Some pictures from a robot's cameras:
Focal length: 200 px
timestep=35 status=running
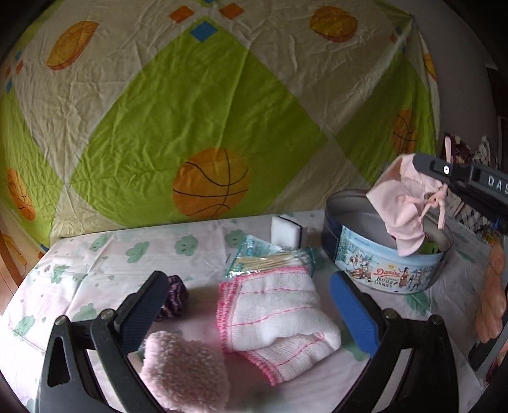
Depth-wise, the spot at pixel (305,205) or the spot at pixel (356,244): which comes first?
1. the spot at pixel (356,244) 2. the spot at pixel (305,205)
1. the spot at pixel (356,244)
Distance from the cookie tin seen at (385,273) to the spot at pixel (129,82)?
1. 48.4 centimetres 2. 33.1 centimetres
1. 48.4 centimetres
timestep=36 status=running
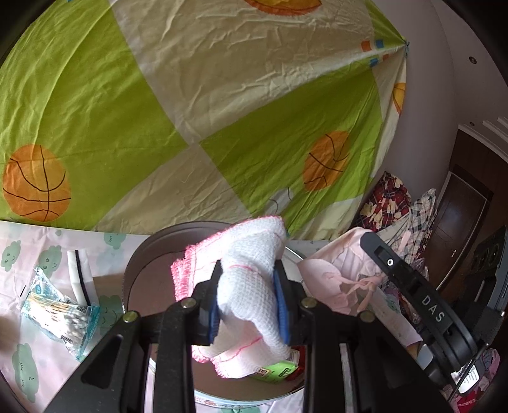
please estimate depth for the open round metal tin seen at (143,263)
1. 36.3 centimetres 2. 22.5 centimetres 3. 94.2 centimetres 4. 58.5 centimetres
2. 22.5 centimetres
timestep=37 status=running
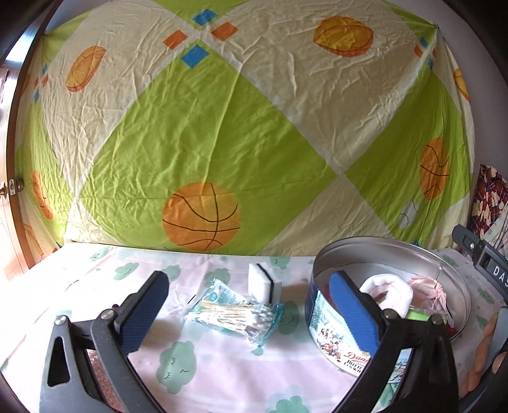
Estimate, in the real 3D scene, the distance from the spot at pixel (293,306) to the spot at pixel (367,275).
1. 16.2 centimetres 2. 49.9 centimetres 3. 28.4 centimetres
1. 16.2 centimetres
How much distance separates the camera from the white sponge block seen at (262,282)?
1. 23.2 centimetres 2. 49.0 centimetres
1. 23.2 centimetres
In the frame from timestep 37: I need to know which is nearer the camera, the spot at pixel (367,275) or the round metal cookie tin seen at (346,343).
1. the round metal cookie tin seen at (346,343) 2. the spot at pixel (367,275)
1. the round metal cookie tin seen at (346,343)
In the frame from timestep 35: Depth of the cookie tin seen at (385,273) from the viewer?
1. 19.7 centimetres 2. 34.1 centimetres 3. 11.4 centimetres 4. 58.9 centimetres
1. 19.7 centimetres
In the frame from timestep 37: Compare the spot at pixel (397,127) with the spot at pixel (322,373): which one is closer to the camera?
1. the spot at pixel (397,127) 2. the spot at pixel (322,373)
2. the spot at pixel (322,373)
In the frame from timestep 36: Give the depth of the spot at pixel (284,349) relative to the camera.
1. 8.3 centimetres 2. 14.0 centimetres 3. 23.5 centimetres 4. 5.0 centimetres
1. 8.3 centimetres
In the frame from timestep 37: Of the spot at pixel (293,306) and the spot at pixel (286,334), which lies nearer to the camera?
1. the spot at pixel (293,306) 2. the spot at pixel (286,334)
2. the spot at pixel (286,334)
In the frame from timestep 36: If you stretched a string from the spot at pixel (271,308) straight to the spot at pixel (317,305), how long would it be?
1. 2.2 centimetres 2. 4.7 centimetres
1. 2.2 centimetres
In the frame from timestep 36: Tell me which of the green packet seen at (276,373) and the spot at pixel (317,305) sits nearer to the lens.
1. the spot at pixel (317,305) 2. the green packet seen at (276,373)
1. the spot at pixel (317,305)
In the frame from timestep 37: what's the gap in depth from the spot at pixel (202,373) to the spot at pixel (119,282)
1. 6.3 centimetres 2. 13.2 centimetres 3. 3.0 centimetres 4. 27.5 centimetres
2. 13.2 centimetres
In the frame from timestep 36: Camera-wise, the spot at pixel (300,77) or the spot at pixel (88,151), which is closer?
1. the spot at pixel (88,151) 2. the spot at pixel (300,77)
1. the spot at pixel (88,151)
